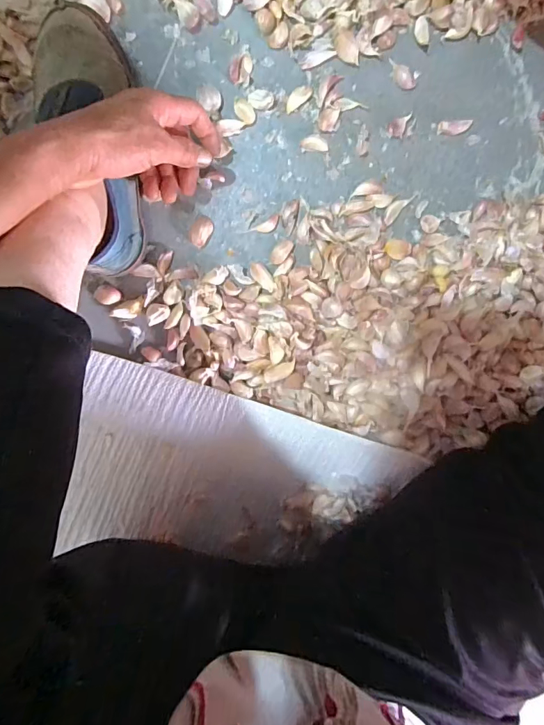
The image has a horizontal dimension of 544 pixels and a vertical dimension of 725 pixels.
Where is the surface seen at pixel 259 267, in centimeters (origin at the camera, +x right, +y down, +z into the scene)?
(-1.2, -9.5, 41.7)

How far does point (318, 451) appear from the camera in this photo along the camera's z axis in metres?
0.458

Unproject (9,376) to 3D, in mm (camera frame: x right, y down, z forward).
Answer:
(-140, 5, 244)

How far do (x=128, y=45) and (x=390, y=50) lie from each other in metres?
0.250

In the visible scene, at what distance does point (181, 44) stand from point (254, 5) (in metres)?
0.076

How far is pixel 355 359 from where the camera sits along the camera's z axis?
43.7cm

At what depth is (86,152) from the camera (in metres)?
0.275

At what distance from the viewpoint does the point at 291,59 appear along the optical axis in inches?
14.86

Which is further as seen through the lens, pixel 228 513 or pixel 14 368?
pixel 228 513

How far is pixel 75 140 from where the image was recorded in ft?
0.882

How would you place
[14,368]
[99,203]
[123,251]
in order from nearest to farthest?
[14,368] < [99,203] < [123,251]

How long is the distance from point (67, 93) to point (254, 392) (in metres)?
0.309

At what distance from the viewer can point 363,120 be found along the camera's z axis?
39.4 cm

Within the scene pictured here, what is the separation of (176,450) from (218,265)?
0.188 metres

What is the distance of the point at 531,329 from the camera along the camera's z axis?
0.435m

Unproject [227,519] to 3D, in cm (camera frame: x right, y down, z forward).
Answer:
(-4.6, 15.6, 49.8)

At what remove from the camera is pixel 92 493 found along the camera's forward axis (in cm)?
47.8

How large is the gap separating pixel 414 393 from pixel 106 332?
0.303 meters

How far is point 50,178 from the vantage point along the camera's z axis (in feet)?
0.876

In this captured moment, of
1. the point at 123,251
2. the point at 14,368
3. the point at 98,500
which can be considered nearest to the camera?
the point at 14,368

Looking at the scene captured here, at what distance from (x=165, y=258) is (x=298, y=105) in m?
0.195

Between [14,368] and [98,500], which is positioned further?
[98,500]

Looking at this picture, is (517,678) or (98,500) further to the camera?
(98,500)
